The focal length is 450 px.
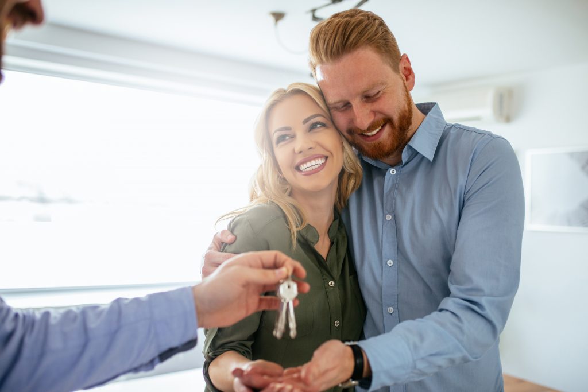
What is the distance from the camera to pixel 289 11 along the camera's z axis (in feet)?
10.6

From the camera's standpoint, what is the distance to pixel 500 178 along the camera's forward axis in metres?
1.28

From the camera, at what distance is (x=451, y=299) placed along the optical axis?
1.19 meters

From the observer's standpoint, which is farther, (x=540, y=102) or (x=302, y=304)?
(x=540, y=102)

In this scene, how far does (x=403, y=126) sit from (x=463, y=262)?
516 mm

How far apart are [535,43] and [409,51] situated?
40.1 inches

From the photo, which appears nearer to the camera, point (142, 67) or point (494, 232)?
point (494, 232)

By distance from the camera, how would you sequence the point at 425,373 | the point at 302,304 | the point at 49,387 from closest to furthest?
the point at 49,387 < the point at 425,373 < the point at 302,304

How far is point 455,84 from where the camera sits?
528cm

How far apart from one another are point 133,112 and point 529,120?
4035 millimetres

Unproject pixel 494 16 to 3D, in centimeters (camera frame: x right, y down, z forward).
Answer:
(142, -127, 319)

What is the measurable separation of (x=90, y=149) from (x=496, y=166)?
12.0ft

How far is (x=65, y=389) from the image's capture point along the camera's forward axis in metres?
0.88

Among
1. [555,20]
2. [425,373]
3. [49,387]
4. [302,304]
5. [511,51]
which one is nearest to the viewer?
[49,387]

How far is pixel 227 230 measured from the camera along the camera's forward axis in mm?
1558

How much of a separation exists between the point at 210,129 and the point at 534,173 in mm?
3416

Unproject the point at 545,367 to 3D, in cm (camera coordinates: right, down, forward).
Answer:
(255, 174, 457)

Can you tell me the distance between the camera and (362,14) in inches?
60.6

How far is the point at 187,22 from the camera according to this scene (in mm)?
3461

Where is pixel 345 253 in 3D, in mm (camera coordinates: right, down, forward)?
(184, 207, 1608)

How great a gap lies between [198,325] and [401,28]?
10.1 feet

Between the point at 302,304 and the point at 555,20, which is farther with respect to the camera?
the point at 555,20

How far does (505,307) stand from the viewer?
3.98ft
